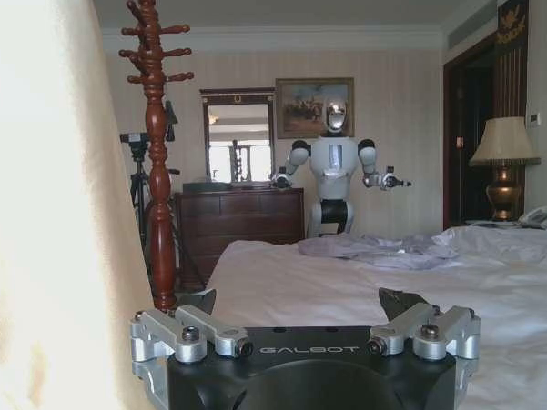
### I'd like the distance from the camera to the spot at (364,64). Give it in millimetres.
3709 mm

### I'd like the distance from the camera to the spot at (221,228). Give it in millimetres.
3267 mm

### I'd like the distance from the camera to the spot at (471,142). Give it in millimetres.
3619 mm

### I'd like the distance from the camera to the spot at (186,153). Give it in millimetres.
3614 mm

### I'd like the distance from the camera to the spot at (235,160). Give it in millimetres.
3638 mm

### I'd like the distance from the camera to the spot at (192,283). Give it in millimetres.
3237 mm

